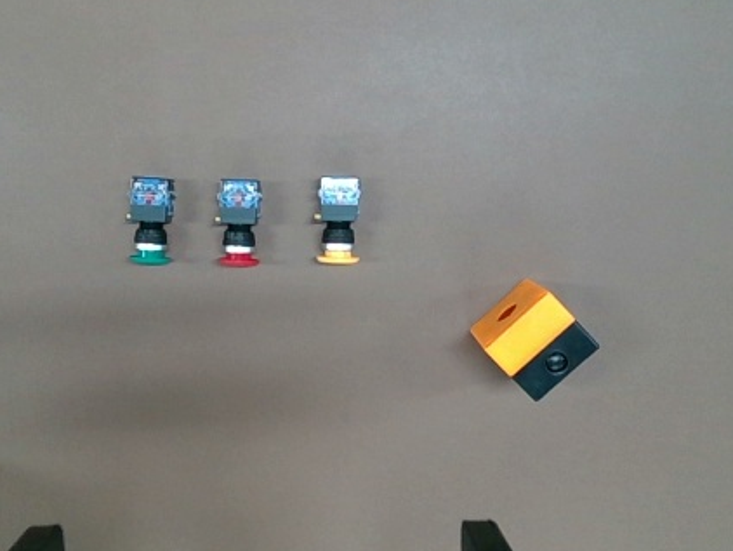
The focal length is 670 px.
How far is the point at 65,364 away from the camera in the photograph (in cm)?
63.5

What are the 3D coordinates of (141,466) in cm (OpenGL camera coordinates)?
(-22.6, -19.2, -65.4)

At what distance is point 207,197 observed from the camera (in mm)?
616

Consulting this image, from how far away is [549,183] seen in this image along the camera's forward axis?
24.59 inches

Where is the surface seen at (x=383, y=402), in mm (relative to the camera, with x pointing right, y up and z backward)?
(15, -123, -652)

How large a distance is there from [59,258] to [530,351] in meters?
0.438

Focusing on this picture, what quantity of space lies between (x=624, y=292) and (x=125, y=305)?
1.539 ft

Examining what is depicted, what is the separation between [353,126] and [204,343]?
0.248 metres

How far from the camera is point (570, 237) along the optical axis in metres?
0.633

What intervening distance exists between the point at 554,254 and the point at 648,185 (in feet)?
0.334

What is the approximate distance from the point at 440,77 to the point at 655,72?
18.7cm

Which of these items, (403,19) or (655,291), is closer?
(403,19)

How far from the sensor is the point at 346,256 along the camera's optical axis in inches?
23.61

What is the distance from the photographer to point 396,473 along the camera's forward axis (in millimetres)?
664

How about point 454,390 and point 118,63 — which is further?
point 454,390

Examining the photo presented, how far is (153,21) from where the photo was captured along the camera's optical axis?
1.929ft

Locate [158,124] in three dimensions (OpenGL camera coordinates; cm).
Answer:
(-19.0, 13.8, -60.3)

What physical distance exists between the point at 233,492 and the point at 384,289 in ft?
0.838

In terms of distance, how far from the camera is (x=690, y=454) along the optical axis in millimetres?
671

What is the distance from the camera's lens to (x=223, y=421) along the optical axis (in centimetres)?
65.0

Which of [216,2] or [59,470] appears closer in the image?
[216,2]
